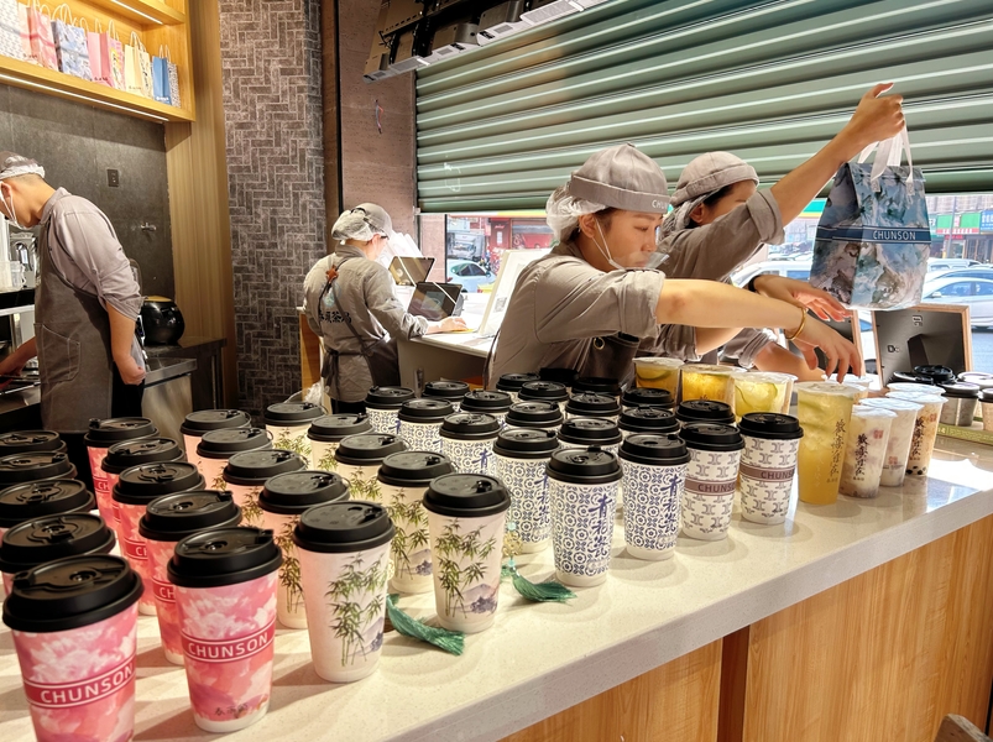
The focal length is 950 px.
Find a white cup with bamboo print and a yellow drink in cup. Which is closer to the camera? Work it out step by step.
White cup with bamboo print: at (344, 585), depth ≈ 83.4 cm
Yellow drink in cup: at (822, 438), depth ≈ 131.8 cm
Comparison: 83.4 < 131.8
Closer to the camera: white cup with bamboo print
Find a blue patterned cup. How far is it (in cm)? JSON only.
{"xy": [583, 513], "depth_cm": 102.6}
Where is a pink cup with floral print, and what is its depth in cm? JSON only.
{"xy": [228, 623], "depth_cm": 77.9}
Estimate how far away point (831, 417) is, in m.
1.309
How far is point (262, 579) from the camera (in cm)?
78.9
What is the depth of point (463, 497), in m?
0.904
